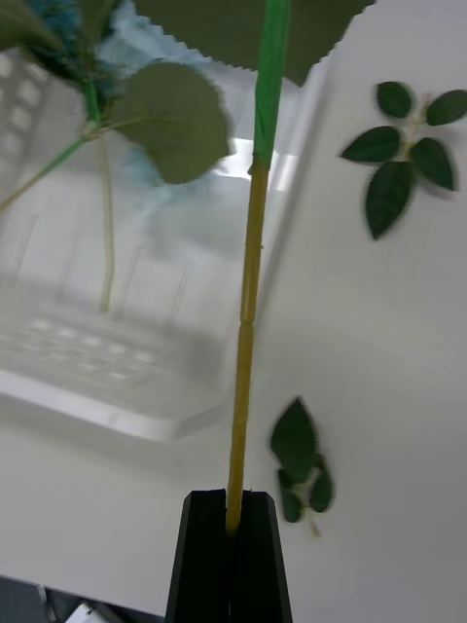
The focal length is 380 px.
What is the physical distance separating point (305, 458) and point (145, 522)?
0.528 feet

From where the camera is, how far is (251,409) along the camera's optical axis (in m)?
0.36

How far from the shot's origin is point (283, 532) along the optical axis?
13.75 inches

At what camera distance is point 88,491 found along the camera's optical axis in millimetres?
357

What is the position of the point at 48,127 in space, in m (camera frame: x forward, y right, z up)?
(0.367, -0.178, 0.179)

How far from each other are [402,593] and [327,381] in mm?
203

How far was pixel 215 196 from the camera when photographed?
1.185ft

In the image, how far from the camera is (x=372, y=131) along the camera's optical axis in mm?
360

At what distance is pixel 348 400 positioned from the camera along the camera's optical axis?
35.4cm

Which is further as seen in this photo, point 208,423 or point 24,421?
point 24,421

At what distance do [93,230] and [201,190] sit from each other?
0.358 ft

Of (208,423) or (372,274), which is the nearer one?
(208,423)

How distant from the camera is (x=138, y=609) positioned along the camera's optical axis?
0.35 metres

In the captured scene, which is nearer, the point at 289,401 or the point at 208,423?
the point at 208,423

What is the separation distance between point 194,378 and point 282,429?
94 mm

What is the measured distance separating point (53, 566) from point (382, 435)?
13.06 inches

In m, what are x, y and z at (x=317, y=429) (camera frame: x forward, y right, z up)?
(0.354, 0.080, -0.110)

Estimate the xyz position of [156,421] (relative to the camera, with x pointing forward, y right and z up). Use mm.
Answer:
(243, -48, -70)

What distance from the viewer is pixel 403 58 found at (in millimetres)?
373

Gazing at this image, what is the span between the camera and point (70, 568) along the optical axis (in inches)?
13.92

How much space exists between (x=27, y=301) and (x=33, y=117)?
177 millimetres
